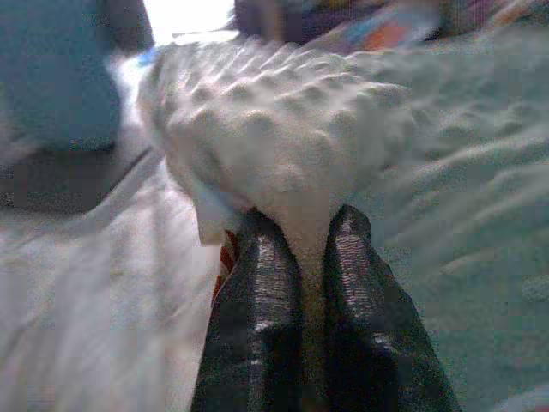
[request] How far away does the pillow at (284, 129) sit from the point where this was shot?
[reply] 9.3 centimeters
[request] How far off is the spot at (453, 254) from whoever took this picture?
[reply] 9.3 centimeters
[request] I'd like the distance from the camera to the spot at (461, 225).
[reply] 9.8 centimeters
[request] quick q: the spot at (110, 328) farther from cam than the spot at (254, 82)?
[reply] yes
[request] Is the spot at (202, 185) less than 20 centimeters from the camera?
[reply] yes
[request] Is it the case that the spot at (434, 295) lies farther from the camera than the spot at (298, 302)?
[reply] yes
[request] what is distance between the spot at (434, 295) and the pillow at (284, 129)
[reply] 5.7 centimeters
